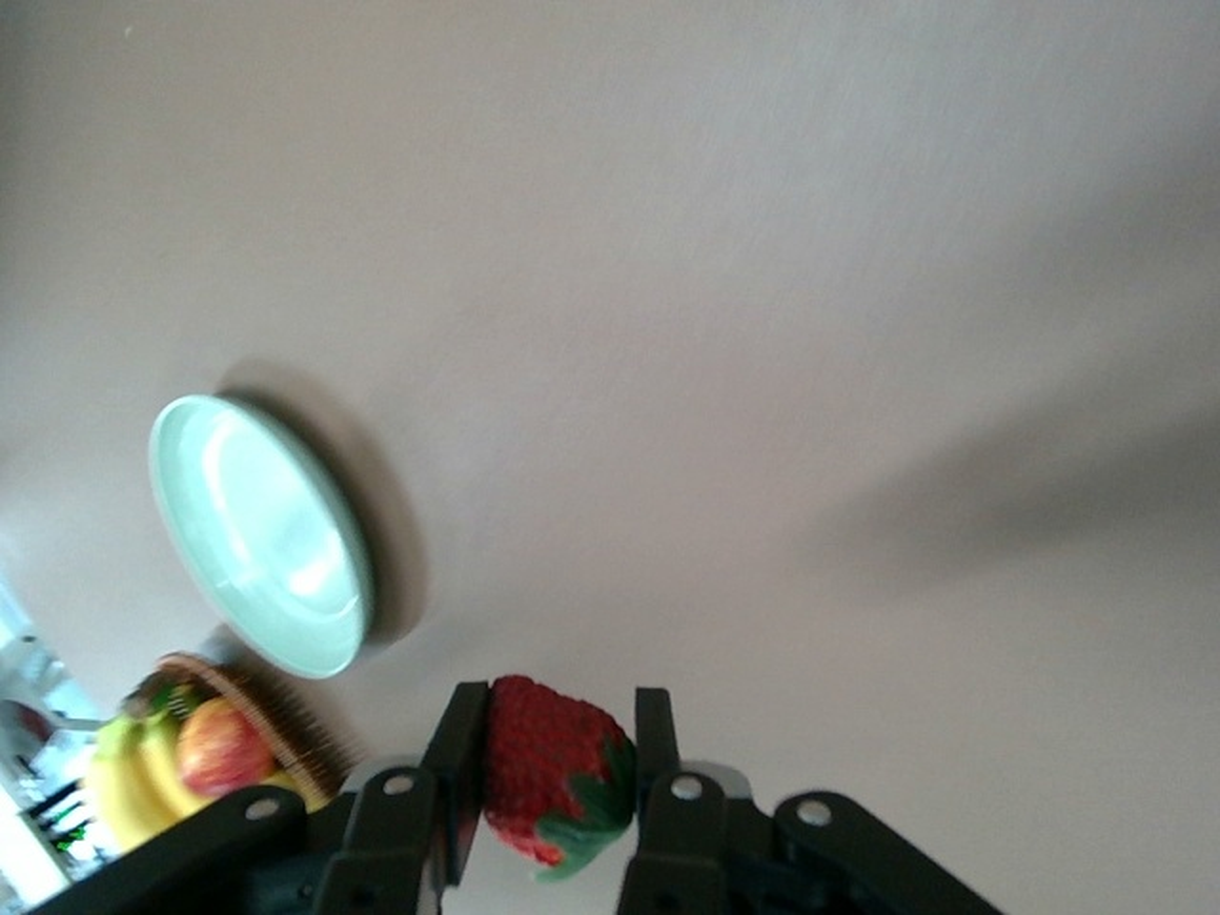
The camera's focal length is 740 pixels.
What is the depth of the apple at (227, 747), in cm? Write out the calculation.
Actual size ≈ 5.9 cm
Edges: (188, 787), (250, 725)
Size in pixels = √((250 − 188)² + (787 − 725)²) = 88 px
Distance = focal length × actual size / size in pixels = 740 × 5.9 / 88 = 49.6 cm
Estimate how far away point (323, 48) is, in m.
0.311
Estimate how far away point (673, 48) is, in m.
0.234
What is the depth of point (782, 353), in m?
0.253
